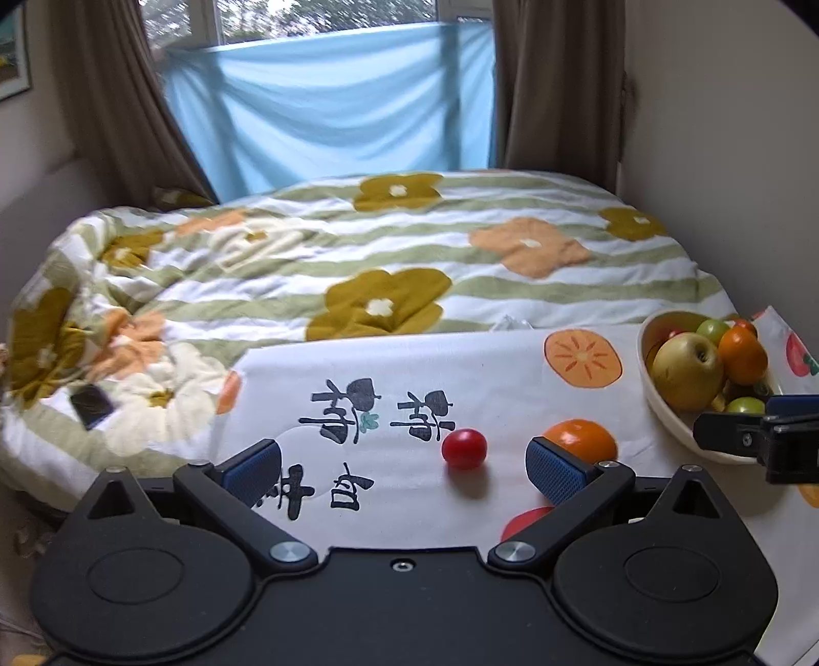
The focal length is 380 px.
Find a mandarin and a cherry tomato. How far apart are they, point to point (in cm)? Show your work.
Mandarin: at (581, 440), depth ≈ 23.3 cm
Cherry tomato: at (465, 449), depth ≈ 26.6 cm
Gap in the image plane ≈ 7.6 cm
Depth gap = 26.6 - 23.3 = 3.3 cm
Distance = √(gap in the image plane² + depth gap²) = √(7.6² + 3.3²) = 8.3 cm
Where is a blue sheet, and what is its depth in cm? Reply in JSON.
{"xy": [333, 103], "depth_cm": 122.3}
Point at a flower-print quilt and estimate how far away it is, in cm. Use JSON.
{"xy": [409, 255], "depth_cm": 82.8}
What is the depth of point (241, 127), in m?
1.228
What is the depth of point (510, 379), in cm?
33.6
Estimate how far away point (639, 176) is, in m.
1.117
